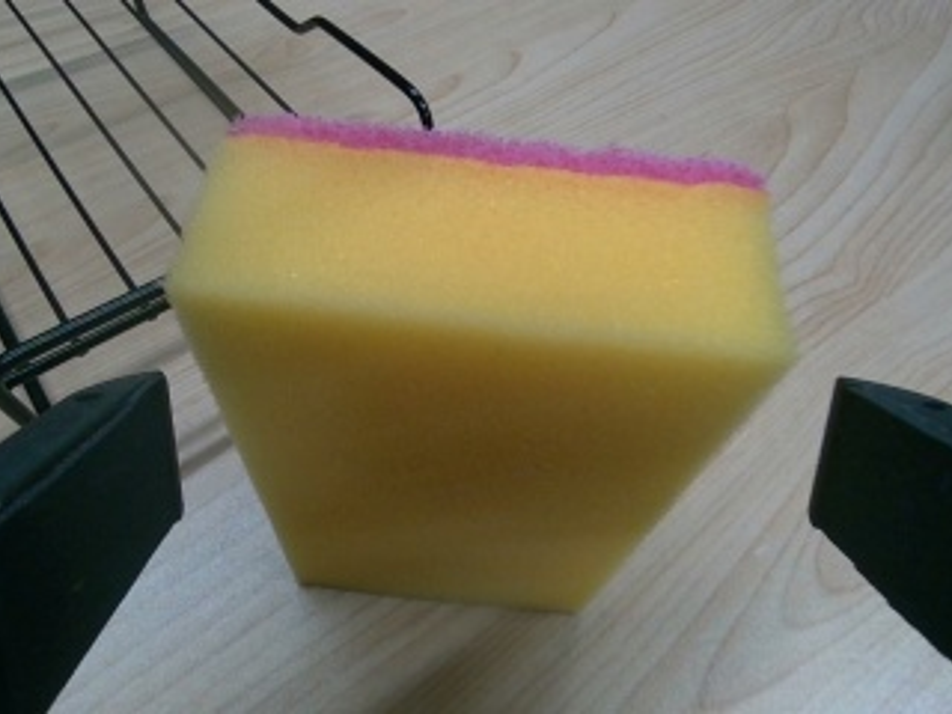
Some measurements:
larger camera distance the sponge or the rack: The rack
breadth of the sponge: 6.7 centimeters
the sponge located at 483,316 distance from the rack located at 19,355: 11.5 centimeters
